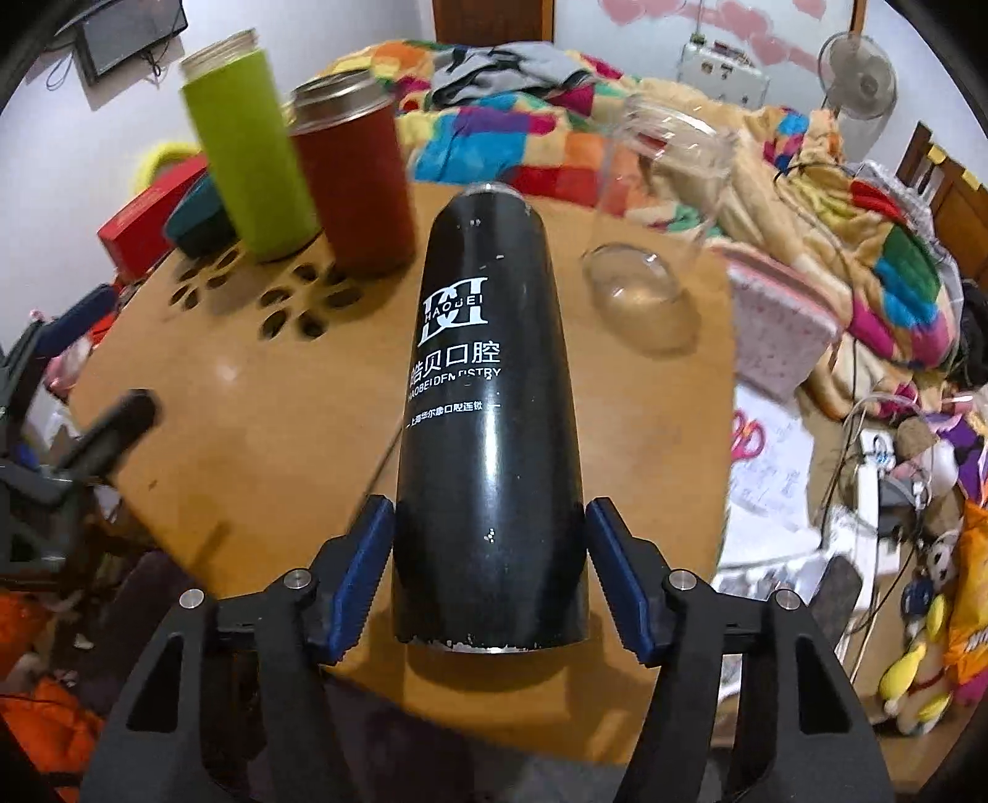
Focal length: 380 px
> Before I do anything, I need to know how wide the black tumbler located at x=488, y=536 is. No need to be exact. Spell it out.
six centimetres
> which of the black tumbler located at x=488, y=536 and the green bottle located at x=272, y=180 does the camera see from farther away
the green bottle
